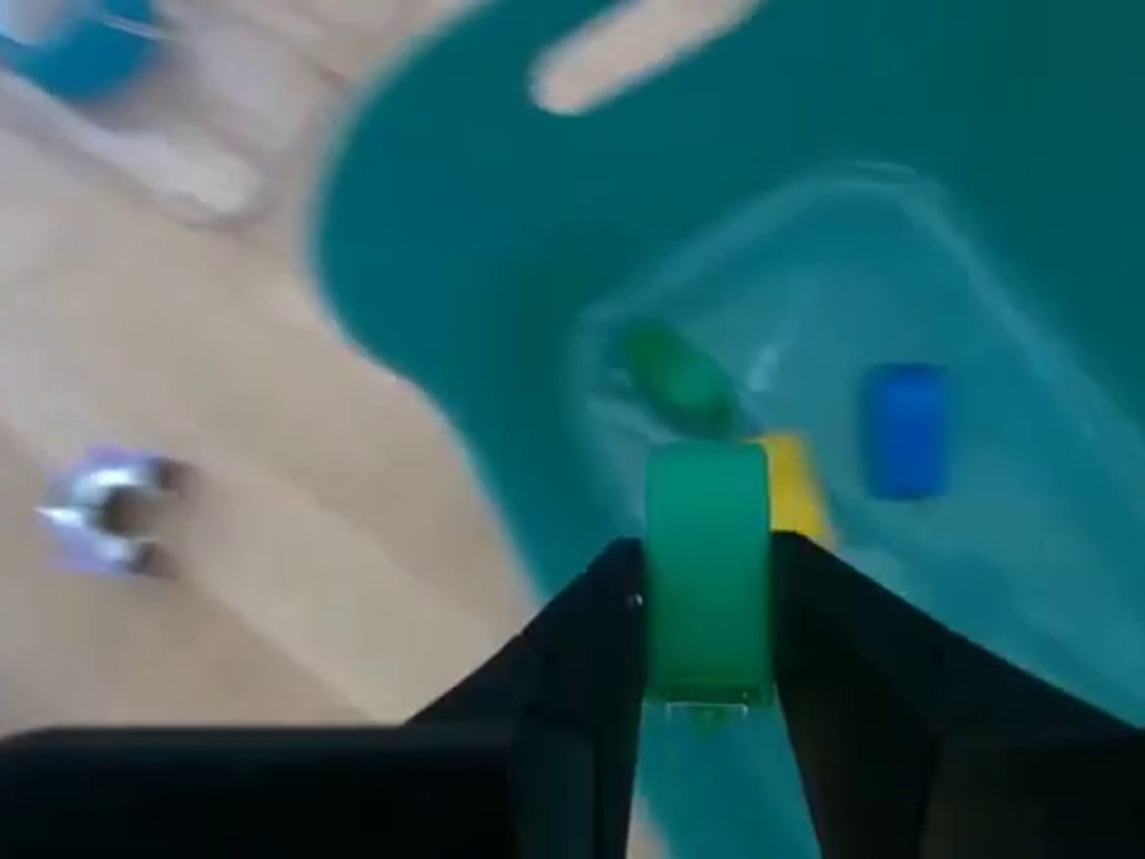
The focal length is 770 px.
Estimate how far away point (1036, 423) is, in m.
0.23
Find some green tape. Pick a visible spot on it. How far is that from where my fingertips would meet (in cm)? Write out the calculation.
Where the fingertips would meet: at (701, 565), depth ≈ 10.9 cm
Green tape: at (707, 561), depth ≈ 10.1 cm
Ahead = object depth − fingertip depth = 10.1 − 10.9 = -0.8 cm
Right of the fingertips ≈ 0.0 cm
Down from the fingertips ≈ -0.2 cm
Total distance = √(ahead² + right² + down²) = √((-0.8)² + 0.0² + (-0.2)²) = 0.8 cm
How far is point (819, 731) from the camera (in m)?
0.08
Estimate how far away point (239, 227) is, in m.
0.30
